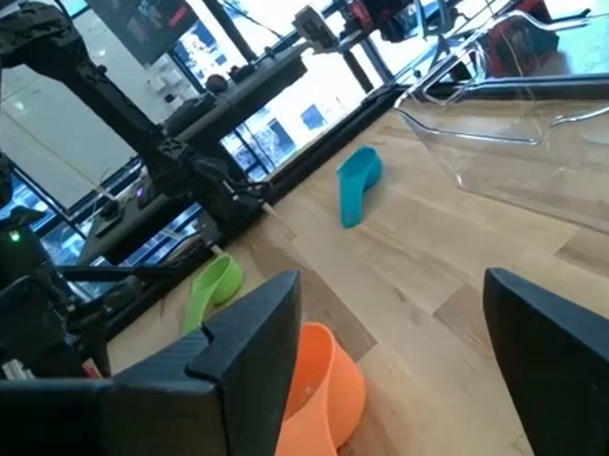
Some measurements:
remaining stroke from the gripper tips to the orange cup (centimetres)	12.0
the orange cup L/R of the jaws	left
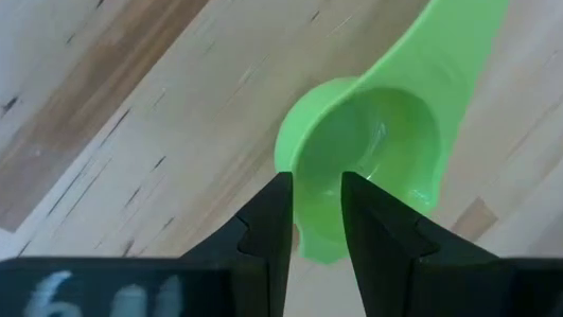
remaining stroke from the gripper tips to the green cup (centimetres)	4.1
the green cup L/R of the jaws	right
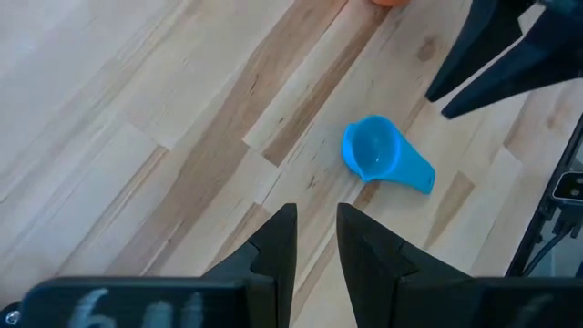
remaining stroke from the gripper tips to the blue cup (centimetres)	19.7
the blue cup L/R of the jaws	right
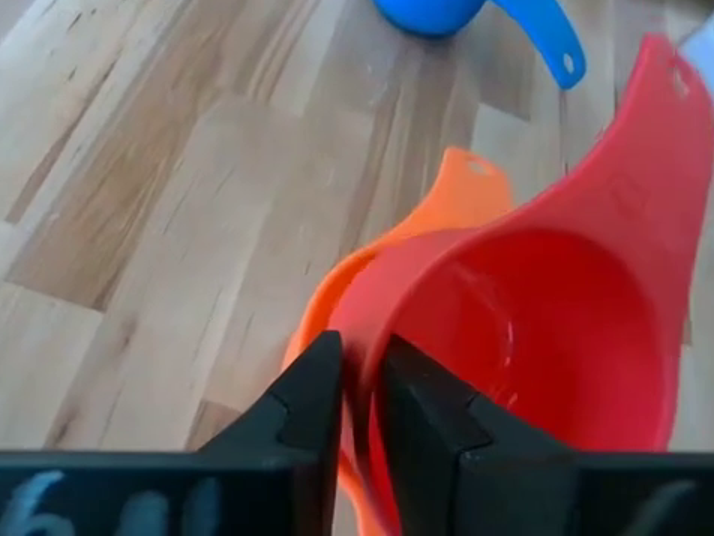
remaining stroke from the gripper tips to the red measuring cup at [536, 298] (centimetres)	1.6
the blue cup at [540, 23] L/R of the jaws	right
